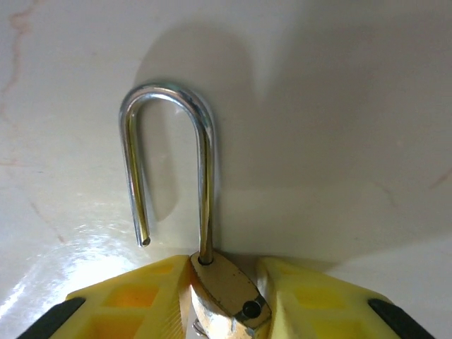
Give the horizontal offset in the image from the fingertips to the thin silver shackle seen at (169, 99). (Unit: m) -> left 0.014 m
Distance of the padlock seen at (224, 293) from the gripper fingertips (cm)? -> 1.4 cm
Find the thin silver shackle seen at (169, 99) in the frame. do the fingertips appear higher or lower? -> lower
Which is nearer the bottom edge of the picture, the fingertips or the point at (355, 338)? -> the point at (355, 338)
